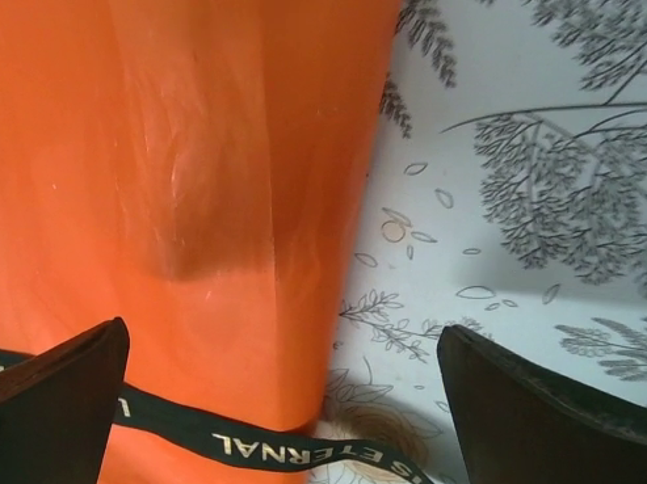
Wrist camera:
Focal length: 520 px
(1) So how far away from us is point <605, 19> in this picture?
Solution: 12.6 centimetres
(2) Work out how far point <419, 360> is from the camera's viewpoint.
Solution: 18.2 centimetres
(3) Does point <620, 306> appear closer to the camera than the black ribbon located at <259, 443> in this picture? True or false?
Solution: true
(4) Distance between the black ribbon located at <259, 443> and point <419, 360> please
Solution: 6.7 centimetres
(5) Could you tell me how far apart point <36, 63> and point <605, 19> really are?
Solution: 14.5 centimetres
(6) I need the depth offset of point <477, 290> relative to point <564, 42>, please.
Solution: 3.3 centimetres
